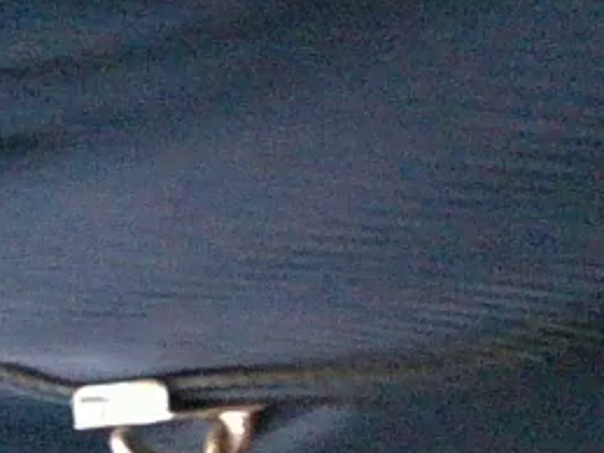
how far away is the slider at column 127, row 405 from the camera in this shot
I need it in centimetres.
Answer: approx. 10.0 cm
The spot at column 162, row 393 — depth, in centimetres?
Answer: approx. 9.9 cm
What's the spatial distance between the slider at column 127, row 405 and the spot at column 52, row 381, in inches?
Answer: approx. 0.4 in
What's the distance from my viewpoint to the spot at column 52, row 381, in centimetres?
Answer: approx. 10.4 cm
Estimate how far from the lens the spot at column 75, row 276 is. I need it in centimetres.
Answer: approx. 9.4 cm
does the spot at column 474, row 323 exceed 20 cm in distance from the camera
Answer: nope
